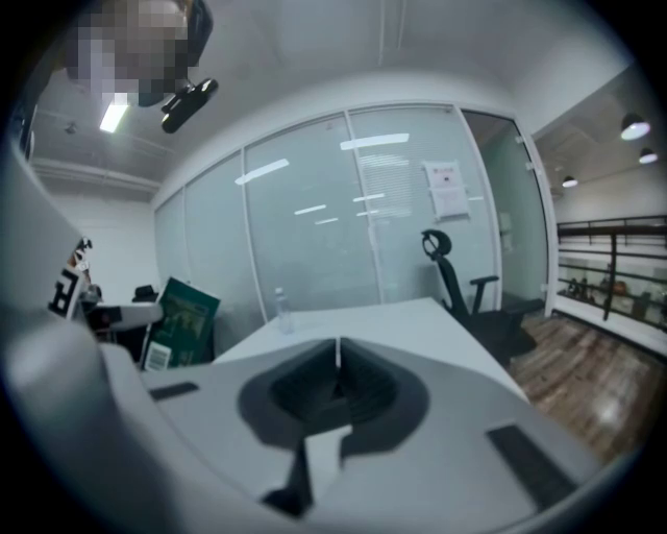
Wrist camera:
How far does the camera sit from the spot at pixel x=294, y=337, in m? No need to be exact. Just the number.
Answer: 0.70
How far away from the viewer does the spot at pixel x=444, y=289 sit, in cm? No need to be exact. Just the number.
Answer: 110
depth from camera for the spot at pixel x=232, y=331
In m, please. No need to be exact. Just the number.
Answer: 1.51
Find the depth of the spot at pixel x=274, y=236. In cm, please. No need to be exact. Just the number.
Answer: 130
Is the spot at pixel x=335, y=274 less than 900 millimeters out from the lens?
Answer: no
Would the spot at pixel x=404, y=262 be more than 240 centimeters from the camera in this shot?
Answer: no
